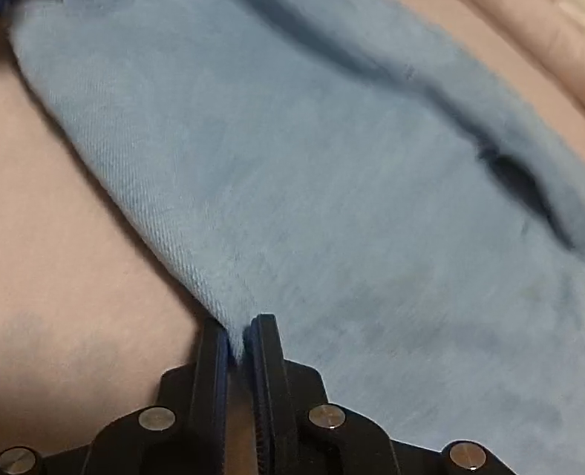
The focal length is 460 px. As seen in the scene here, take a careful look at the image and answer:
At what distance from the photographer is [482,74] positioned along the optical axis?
0.274 m

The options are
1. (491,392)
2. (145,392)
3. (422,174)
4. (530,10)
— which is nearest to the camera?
(145,392)

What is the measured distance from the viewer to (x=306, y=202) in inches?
6.11

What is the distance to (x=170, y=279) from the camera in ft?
0.410

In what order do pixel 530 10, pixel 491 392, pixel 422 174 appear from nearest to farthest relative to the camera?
pixel 491 392 < pixel 422 174 < pixel 530 10

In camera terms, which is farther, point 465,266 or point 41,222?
point 465,266

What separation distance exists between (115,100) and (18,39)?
0.169ft

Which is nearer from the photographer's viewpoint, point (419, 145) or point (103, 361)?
point (103, 361)

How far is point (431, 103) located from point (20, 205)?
0.630 ft

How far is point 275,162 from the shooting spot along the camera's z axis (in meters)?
0.159

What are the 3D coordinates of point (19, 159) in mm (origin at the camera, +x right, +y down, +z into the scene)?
(-86, -24, 126)

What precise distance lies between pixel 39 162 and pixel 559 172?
249 millimetres

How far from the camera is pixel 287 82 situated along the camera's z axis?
0.185m

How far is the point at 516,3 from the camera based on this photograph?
17.25 inches

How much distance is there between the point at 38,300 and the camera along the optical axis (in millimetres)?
108

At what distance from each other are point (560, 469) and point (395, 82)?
0.619 feet

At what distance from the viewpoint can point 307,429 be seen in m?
0.076

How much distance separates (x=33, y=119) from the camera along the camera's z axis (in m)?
0.135

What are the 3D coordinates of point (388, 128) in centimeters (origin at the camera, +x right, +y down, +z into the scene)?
(4.3, -4.7, 19.5)

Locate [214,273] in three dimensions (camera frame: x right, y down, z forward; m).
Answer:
(-0.021, 0.010, 0.126)

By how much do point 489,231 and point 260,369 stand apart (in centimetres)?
13.2

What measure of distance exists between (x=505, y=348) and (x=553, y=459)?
50mm

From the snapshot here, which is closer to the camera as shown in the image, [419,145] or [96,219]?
[96,219]
